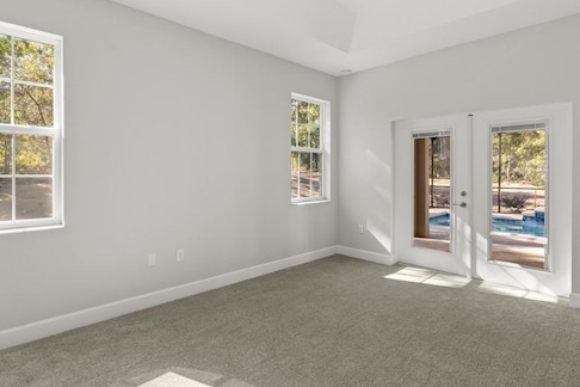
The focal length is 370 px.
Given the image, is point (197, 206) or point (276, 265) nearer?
point (197, 206)

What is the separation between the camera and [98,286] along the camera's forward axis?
326 centimetres

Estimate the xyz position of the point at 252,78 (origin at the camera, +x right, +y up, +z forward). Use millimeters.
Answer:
(-470, 1427, 4524)

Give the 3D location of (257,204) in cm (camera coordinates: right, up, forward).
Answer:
(-42, -13, 467)

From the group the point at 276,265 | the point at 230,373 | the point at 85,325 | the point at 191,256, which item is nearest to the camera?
the point at 230,373

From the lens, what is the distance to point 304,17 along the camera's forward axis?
383cm

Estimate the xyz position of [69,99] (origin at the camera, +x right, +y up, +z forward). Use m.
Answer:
(-1.83, 0.78, 2.99)

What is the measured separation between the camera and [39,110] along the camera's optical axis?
2.92 m

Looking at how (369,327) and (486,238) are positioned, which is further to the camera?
(486,238)

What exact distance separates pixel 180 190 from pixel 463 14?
3332 mm

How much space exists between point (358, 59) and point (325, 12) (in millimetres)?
1000

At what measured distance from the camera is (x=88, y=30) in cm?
308

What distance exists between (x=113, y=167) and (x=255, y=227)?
75.5 inches

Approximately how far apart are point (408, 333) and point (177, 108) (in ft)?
9.79

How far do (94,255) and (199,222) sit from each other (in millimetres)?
1118

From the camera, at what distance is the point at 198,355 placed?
2.70 m

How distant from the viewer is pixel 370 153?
17.9ft

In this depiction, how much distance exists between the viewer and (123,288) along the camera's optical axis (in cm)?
344

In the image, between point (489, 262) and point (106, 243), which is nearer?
point (106, 243)

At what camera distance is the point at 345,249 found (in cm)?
584

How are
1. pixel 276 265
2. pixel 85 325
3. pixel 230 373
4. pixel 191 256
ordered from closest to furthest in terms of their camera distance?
pixel 230 373
pixel 85 325
pixel 191 256
pixel 276 265

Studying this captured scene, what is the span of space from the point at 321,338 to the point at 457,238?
2630mm

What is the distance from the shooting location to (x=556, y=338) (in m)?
3.08
